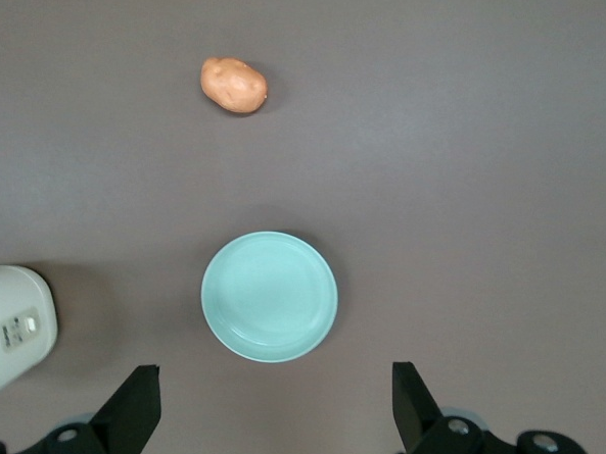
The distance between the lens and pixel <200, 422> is 634 millimeters.
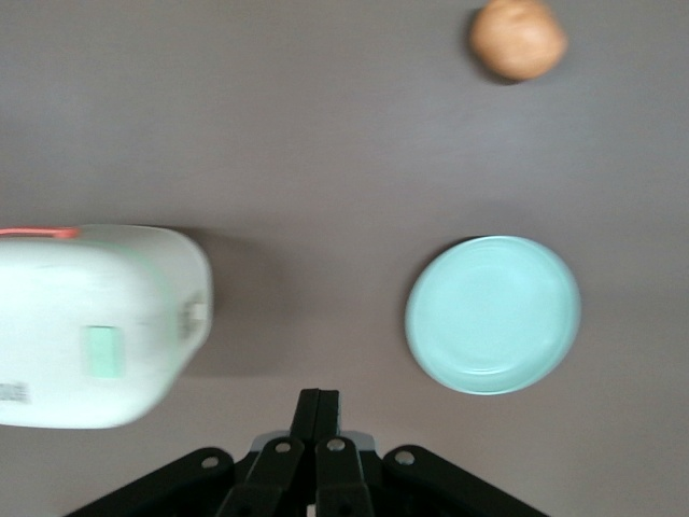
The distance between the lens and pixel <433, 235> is 495 millimeters.
